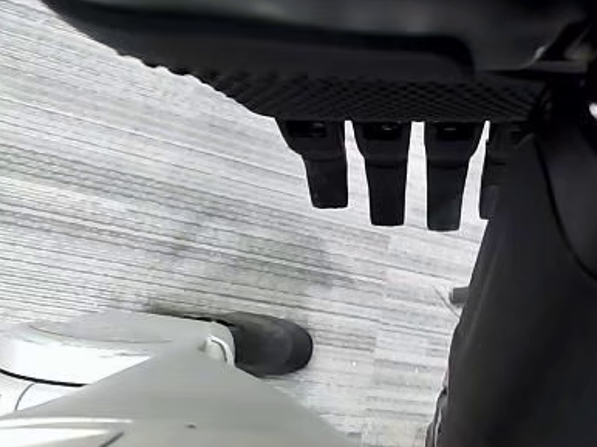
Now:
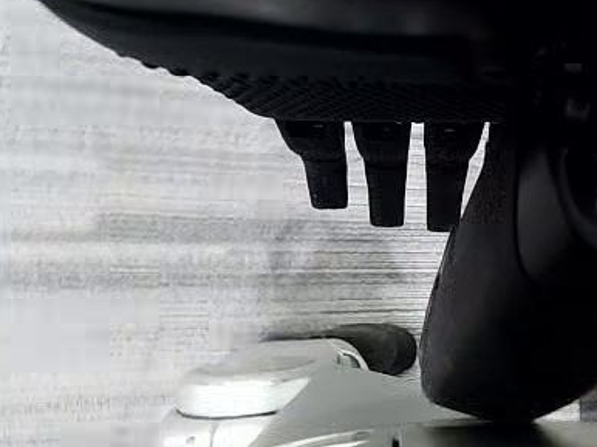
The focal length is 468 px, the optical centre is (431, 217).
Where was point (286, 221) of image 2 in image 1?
[200, 192]
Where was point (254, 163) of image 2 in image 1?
[178, 125]
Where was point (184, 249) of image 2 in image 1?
[78, 198]
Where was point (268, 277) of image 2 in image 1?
[167, 245]
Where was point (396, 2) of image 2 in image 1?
on the gripper
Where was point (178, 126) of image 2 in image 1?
[102, 66]
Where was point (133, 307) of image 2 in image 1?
[4, 248]
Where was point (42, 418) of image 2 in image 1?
out of view
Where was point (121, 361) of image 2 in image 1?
out of view
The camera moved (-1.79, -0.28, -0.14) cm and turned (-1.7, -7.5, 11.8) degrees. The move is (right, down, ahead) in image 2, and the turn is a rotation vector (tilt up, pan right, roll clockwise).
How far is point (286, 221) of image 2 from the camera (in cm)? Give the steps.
In image 1: (200, 192)
Lens distortion: small
Without the rotation = (200, 192) rotated by (1.7, 7.5, -11.8) degrees = (270, 219)
Disparity in x = 270 − 286 = -16 px
Pixels from centre = 270 − 431 = -161 px
Depth = (focal length × move right − pixels from centre × move ahead) / disparity = (468 × (-1.79) − (-161) × (-0.14)) / (-16) = (-837.72 − 22.54) / (-16) = -860.26 / (-16) = 53.8 cm
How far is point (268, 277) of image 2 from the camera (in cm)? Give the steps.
In image 1: (167, 245)
Lens distortion: small
Without the rotation = (167, 245) rotated by (1.7, 7.5, -11.8) degrees = (252, 274)
Disparity in x = 252 − 268 = -16 px
Pixels from centre = 252 − 431 = -179 px
Depth = (focal length × move right − pixels from centre × move ahead) / disparity = (468 × (-1.79) − (-179) × (-0.14)) / (-16) = (-837.72 − 25.06) / (-16) = -862.78 / (-16) = 53.9 cm
